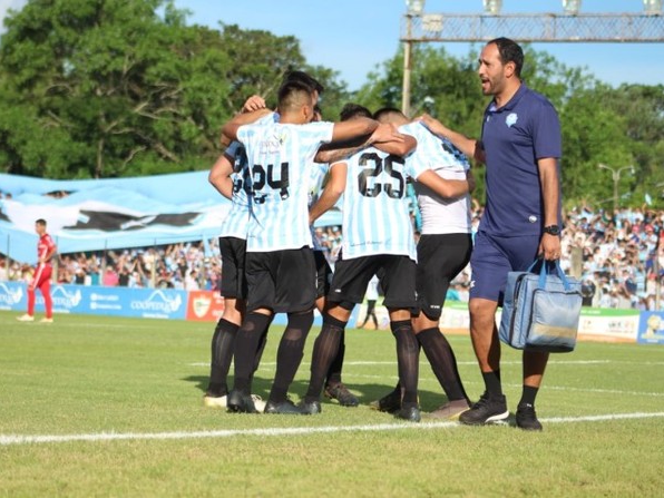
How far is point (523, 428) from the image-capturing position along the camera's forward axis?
780cm

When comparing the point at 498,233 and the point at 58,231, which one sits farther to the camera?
the point at 58,231

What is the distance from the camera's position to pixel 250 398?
8.55m

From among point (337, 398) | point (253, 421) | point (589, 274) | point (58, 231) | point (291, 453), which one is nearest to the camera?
point (291, 453)

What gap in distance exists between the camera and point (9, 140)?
61625 millimetres

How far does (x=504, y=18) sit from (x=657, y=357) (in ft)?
52.2

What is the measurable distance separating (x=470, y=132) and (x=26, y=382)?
63.0 m

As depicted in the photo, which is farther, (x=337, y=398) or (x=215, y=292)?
(x=215, y=292)

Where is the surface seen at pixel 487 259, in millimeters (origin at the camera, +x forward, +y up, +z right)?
(8078, -62, 962)

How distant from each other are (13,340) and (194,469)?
43.3ft

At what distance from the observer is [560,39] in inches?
1348

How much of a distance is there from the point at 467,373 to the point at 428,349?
5332 millimetres

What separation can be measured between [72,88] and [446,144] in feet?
196

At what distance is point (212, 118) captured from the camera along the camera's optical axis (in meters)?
66.8

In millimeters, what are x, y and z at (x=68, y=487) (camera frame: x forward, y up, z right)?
(5180, -946, -1045)

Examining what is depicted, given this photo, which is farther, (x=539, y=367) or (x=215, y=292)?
(x=215, y=292)

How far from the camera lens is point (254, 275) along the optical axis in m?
8.65

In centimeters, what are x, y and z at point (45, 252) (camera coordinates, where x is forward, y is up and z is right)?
(2556, -7, -562)

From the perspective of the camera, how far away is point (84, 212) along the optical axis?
3906 cm

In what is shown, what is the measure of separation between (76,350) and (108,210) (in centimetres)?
2329

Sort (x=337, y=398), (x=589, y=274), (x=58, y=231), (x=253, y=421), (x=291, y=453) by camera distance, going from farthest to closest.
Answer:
(x=58, y=231) > (x=589, y=274) > (x=337, y=398) > (x=253, y=421) > (x=291, y=453)

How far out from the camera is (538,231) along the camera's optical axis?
797cm

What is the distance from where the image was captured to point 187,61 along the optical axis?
2677 inches
